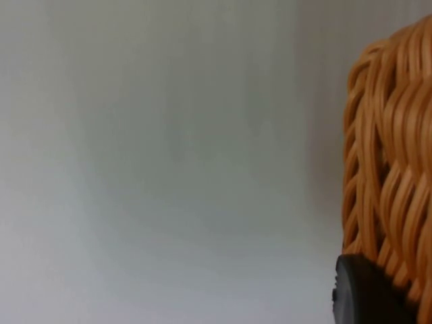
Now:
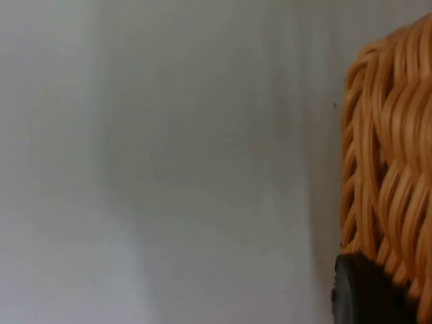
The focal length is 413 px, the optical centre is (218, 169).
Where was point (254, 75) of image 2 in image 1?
[411, 17]
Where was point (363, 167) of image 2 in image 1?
moved
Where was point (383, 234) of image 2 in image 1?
moved
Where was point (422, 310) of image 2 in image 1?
on the gripper
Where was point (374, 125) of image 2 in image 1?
moved
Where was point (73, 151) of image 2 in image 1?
[304, 45]
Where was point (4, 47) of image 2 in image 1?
out of view
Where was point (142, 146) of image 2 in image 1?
[339, 50]
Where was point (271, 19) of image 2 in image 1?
out of view
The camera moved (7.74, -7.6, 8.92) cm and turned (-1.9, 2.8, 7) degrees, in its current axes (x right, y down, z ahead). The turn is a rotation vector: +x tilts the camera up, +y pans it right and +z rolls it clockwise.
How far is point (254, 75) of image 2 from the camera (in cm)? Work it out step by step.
In image 1: (411, 17)
Lens distortion: small
Without the rotation = (411, 17) rotated by (1.9, -2.8, -7) degrees = (369, -17)
Shift in x = 369 - 254 = 115 px
Pixels from centre = 369 - 218 = 151 px
Depth = (focal length * move right - pixels from centre * move ahead) / shift = (413 * 7.74 - 151 * 8.92) / 115 = (3196.62 - 1346.92) / 115 = 1849.7 / 115 = 16.1 cm
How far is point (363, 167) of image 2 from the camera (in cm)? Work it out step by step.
In image 1: it moved, so can't triangulate
Depth ~ 12.9 cm
